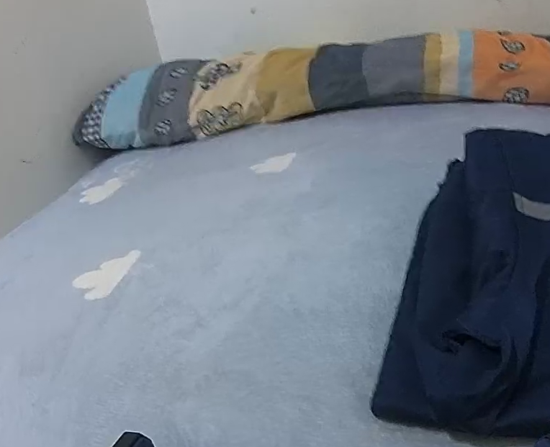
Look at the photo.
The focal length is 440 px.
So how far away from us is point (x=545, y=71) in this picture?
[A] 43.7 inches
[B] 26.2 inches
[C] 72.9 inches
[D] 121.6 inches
[B] 26.2 inches
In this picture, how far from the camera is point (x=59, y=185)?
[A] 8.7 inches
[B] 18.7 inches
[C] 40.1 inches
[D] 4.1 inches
[C] 40.1 inches
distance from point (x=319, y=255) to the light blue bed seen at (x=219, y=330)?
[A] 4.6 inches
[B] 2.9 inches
[A] 4.6 inches
